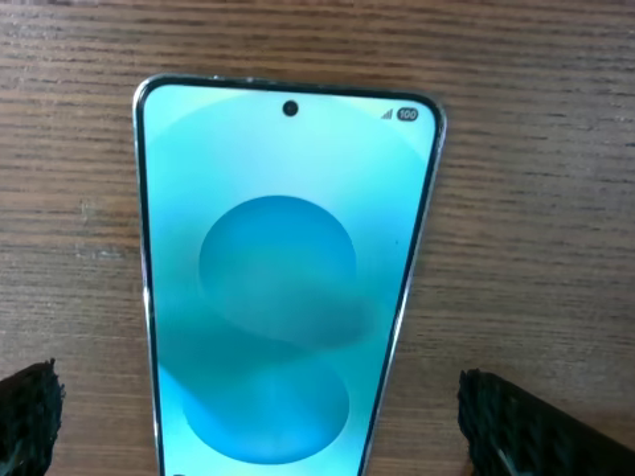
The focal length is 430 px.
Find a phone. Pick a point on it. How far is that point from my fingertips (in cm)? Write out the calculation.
Where the fingertips would meet: at (264, 391), depth ≈ 9.5 cm
Phone: at (287, 167), depth ≈ 10.3 cm
Ahead = object depth - fingertip depth = 10.3 - 9.5 = 0.8 cm
Right of the fingertips ≈ 0.5 cm
Down from the fingertips ≈ -5.1 cm
Distance = sqrt(ahead^2 + right^2 + down^2) = sqrt(0.8^2 + 0.5^2 + (-5.1)^2) = 5.2 cm
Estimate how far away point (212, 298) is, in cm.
12.1
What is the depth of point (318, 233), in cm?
11.1
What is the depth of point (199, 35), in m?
0.098
